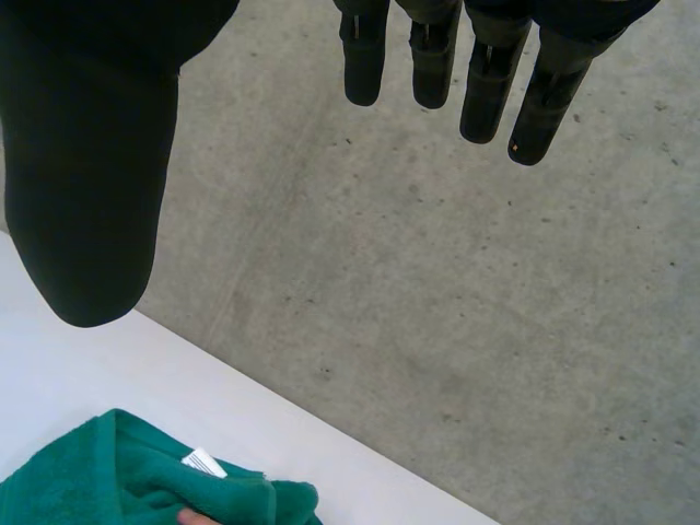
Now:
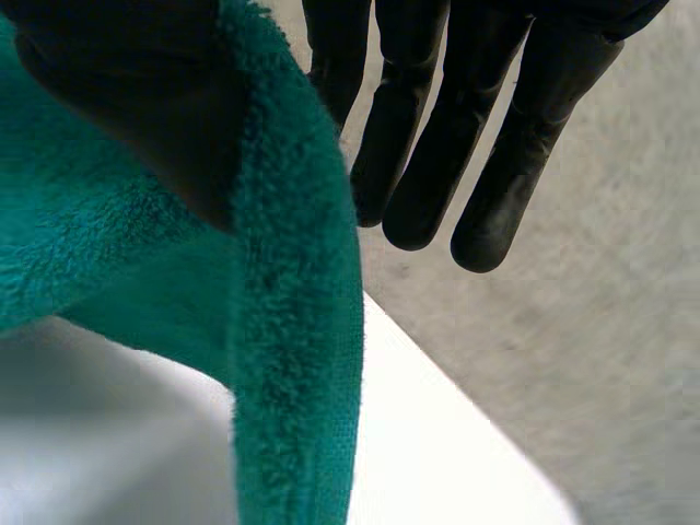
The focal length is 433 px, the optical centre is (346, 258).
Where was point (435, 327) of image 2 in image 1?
[373, 420]
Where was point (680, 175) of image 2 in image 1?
[528, 229]
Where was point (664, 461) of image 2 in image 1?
[609, 479]
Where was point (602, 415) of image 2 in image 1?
[544, 455]
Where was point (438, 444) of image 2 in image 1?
out of view
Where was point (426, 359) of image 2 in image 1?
[373, 455]
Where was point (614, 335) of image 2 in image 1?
[528, 377]
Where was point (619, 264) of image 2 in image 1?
[510, 314]
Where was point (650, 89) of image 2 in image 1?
[481, 167]
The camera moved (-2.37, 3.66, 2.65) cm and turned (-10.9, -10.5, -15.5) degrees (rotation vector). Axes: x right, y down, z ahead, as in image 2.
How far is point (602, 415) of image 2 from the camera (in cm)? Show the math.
Match in image 1: (544, 455)
Lens distortion: small
Without the rotation = (544, 455) rotated by (10.9, 10.5, 15.5) degrees = (575, 432)
Parallax in x = 575 - 602 = -27 px
Pixels from centre = 575 - 346 = 229 px
Depth = (focal length * move right - pixels from centre * move ahead) / parallax = (433 * (-2.37) - 229 * 2.65) / (-27) = (-1026.21 - 606.85) / (-27) = -1633.06 / (-27) = 60.5 cm
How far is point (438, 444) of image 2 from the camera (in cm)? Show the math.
Match in image 1: out of view, so can't triangulate
Estimated depth ~ 53.7 cm
